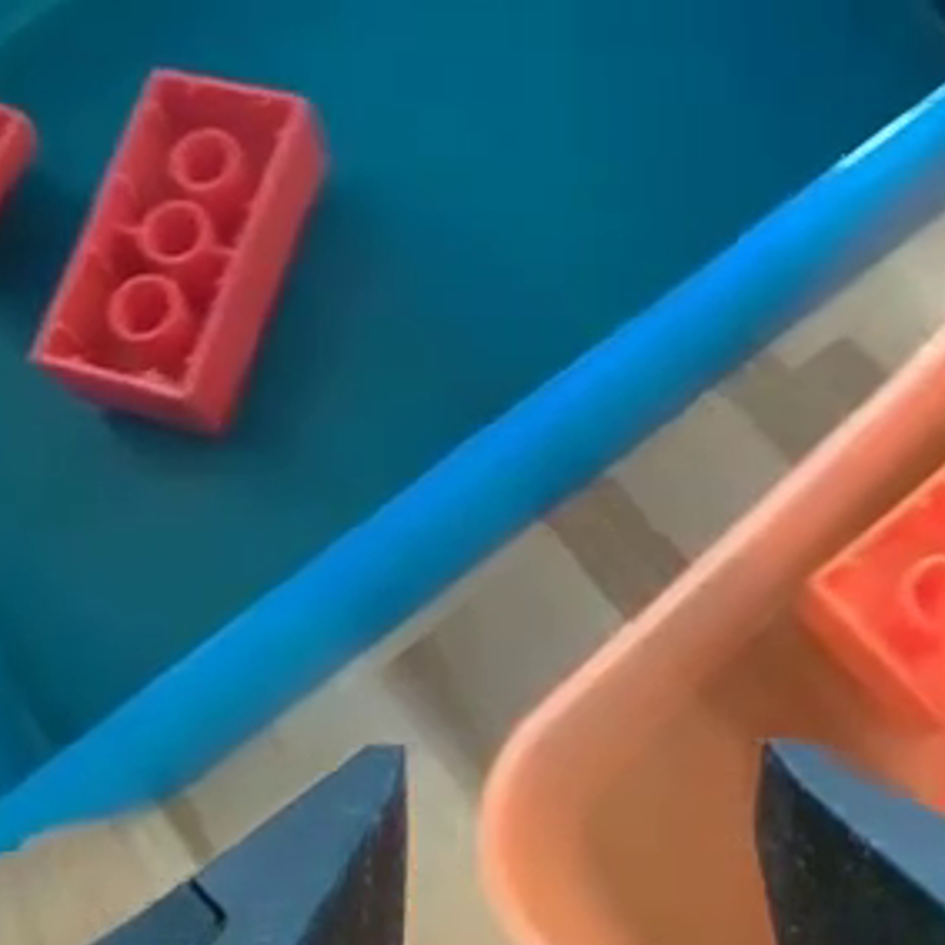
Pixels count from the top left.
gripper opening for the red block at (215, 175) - 37 millimeters
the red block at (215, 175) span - 67 millimeters
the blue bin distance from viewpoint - 217 millimeters
